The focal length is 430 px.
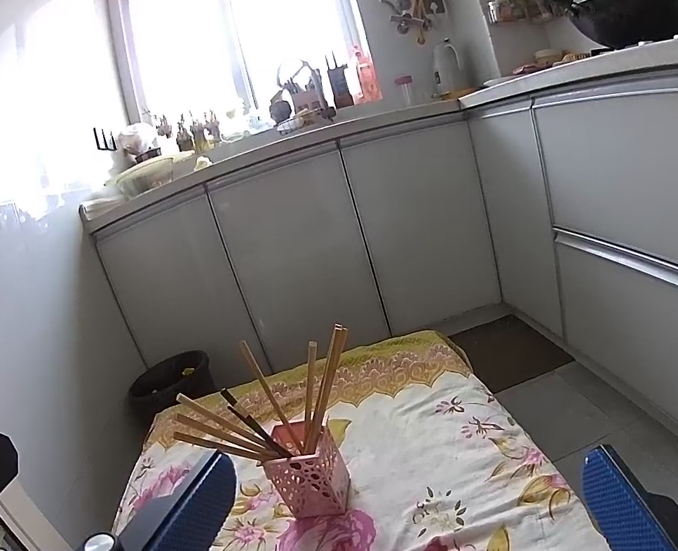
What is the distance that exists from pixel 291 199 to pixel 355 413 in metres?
0.765

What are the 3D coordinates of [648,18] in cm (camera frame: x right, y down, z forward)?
(62.4, -59.8, 63.5)

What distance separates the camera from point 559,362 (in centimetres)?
110.6

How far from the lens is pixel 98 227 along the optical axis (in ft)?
3.900

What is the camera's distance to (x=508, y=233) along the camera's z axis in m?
1.216

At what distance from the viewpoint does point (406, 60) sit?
1691 mm

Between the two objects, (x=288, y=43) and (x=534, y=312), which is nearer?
(x=534, y=312)

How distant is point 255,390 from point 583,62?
2.827ft

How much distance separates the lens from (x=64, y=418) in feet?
2.591

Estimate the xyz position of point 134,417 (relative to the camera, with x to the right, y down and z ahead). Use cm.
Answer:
(-60.4, 38.1, 110.5)

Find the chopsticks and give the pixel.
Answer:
(250, 424)

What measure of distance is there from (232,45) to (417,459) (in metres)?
1.889

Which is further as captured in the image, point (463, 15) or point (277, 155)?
point (463, 15)

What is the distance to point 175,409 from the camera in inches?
32.94

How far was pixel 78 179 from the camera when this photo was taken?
3.892 ft

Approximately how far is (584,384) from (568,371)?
0.267ft

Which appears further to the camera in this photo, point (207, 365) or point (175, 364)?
point (175, 364)

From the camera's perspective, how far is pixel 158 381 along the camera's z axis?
3.998 ft
